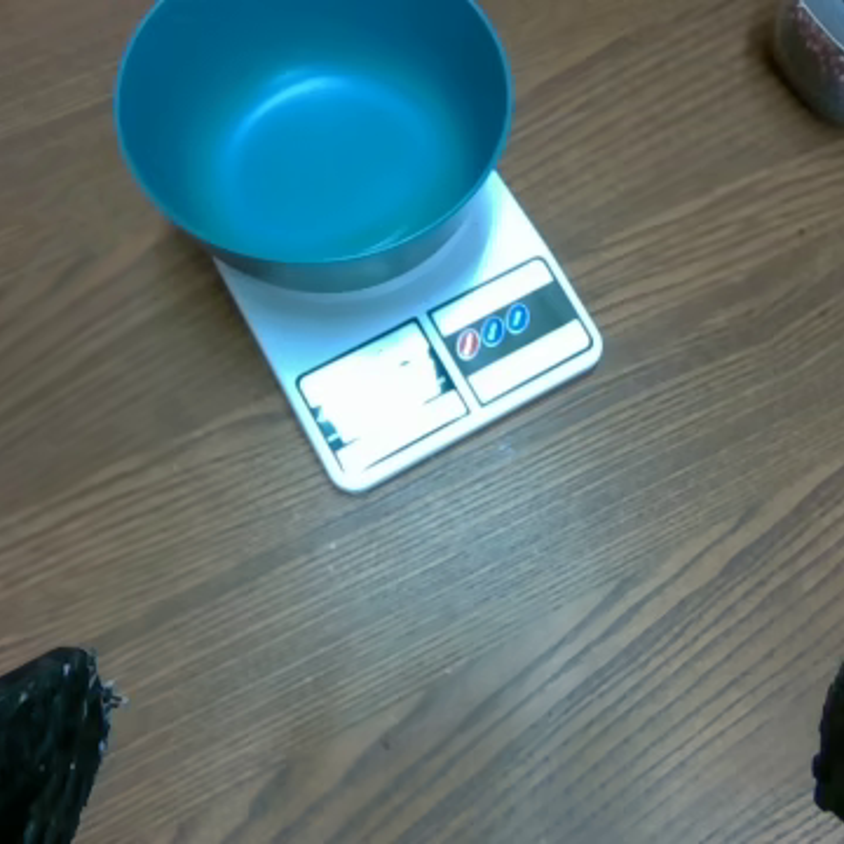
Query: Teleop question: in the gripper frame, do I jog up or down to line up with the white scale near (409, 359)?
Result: down
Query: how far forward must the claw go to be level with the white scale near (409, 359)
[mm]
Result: 279 mm
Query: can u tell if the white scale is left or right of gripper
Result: left
